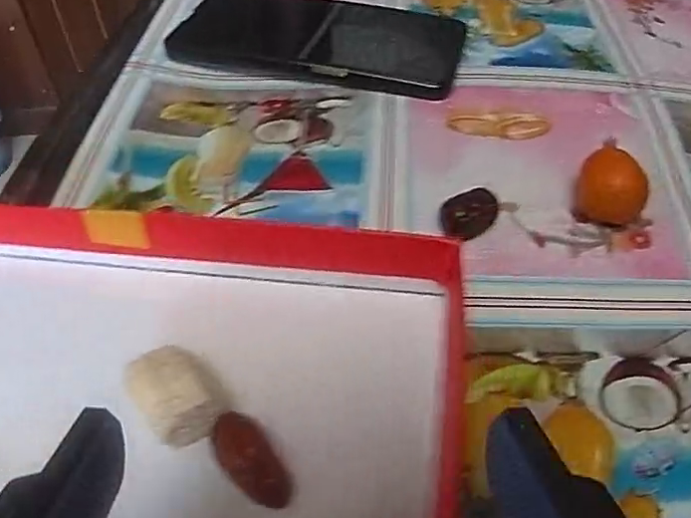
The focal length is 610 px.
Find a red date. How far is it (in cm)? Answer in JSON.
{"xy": [252, 470], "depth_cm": 16.6}
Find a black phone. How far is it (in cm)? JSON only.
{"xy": [317, 42], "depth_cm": 33.2}
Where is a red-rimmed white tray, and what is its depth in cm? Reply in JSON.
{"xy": [152, 236], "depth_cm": 22.1}
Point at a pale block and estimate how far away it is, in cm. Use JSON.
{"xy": [176, 407], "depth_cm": 17.1}
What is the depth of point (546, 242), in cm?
24.4
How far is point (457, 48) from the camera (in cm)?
32.5
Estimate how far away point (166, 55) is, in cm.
35.0
